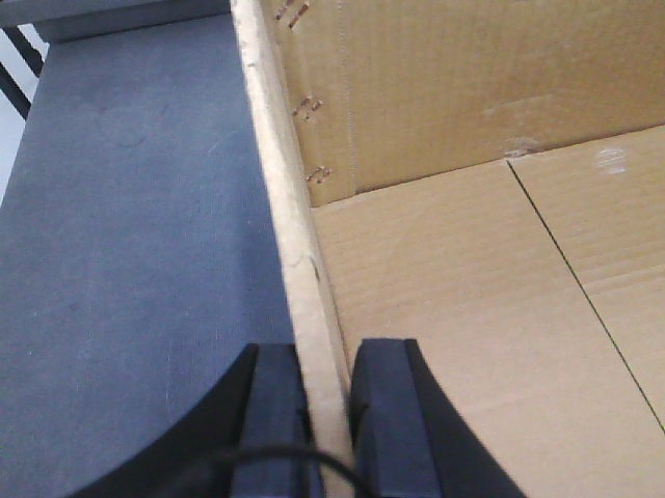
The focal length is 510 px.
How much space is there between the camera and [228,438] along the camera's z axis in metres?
0.074

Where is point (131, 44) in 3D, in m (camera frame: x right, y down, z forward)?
(-0.282, -0.276, 0.776)

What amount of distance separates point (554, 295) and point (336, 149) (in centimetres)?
15.4

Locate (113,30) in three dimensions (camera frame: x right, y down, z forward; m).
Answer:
(-0.312, -0.300, 0.785)

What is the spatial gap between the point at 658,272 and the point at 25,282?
0.555 metres

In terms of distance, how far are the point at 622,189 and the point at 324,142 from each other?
0.198 meters

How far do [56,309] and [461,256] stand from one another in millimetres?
404

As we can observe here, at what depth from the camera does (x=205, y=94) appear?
27.36 inches

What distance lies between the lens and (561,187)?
0.339 metres

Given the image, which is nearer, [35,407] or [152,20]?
[35,407]

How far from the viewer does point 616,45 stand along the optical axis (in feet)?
0.929

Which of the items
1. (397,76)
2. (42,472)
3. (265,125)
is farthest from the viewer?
(42,472)

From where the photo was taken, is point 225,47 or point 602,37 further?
point 225,47

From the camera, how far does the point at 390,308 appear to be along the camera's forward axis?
306mm

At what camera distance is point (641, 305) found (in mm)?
291

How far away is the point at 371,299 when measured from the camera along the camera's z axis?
31.0 centimetres

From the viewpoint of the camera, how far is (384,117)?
0.294 metres

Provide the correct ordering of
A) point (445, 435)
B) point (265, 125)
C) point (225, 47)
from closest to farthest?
point (445, 435) < point (265, 125) < point (225, 47)

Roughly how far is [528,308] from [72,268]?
0.452 meters

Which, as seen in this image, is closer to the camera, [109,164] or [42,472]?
[42,472]

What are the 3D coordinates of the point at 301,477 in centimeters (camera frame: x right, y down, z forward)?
(-0.2, 3.5, 7.1)

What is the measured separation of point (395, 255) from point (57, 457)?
0.330 metres

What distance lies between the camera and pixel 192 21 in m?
0.793
